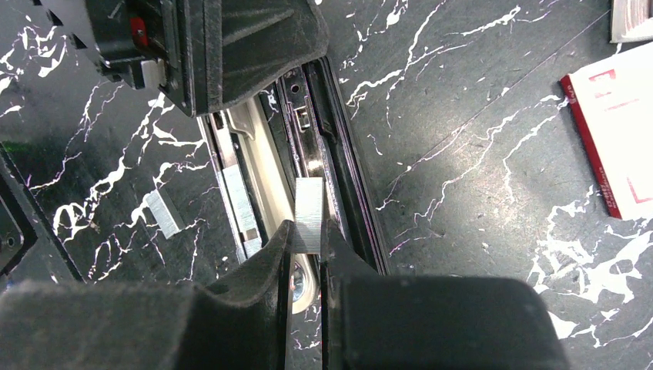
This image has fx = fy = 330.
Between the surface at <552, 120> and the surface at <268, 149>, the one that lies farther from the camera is the surface at <268, 149>.
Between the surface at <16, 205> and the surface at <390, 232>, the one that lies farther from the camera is the surface at <16, 205>.
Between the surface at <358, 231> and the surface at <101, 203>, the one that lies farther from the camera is the surface at <101, 203>.
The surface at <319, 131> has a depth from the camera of 18 cm.
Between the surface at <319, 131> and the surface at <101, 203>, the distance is 18 cm.
